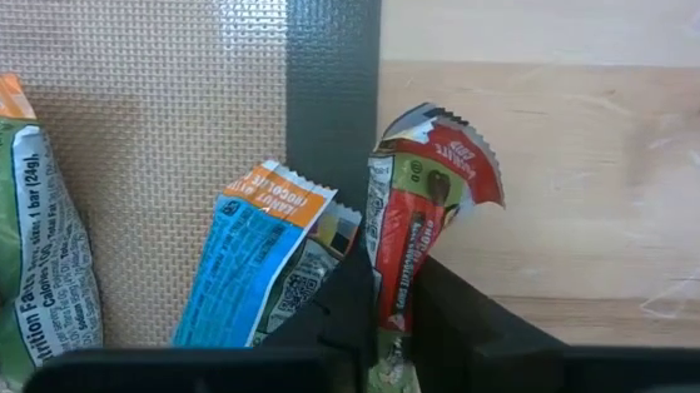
Pixel [23, 209] sits 4 inches from the camera.
The distance between the lens and pixel [128, 157] is 5 inches.
The camera depth at pixel [155, 268] is 5 inches.
The real-world distance between pixel [212, 167] and pixel [128, 157] is approximately 1 inch.
